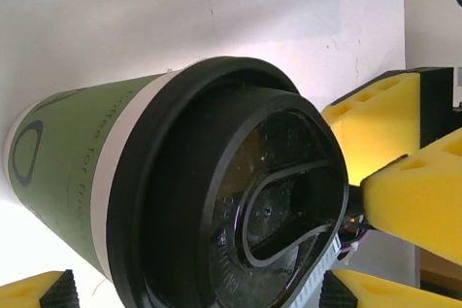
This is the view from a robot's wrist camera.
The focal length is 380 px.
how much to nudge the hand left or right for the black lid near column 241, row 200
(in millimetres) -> right by 11 millimetres
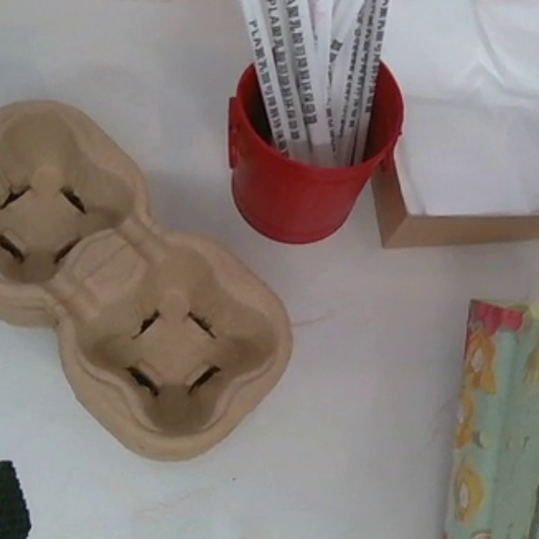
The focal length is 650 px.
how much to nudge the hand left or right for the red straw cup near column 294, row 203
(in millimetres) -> left by 22 millimetres
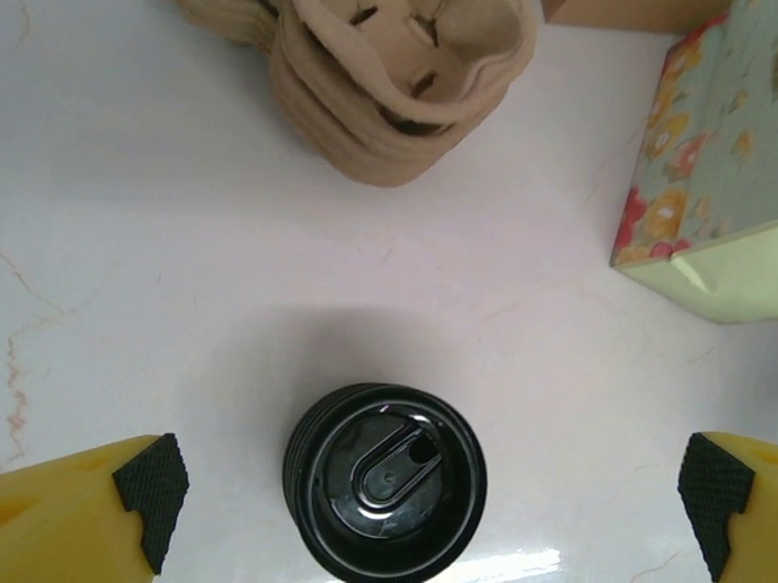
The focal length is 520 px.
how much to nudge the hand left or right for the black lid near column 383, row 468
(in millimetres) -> left by 21 millimetres
